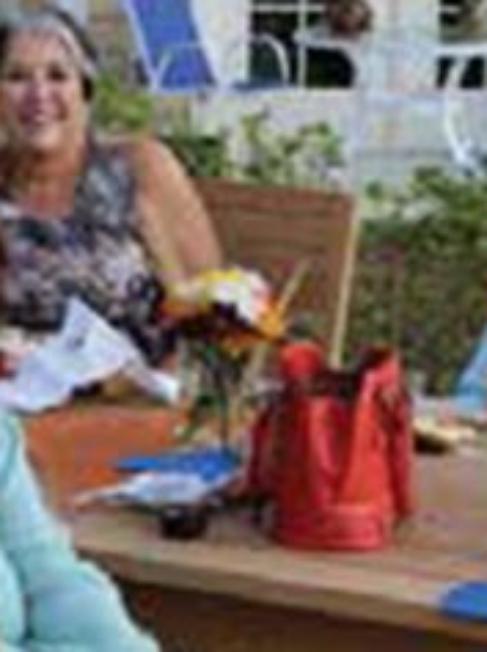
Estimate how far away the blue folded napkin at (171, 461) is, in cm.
278.7
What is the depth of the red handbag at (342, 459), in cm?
245.7
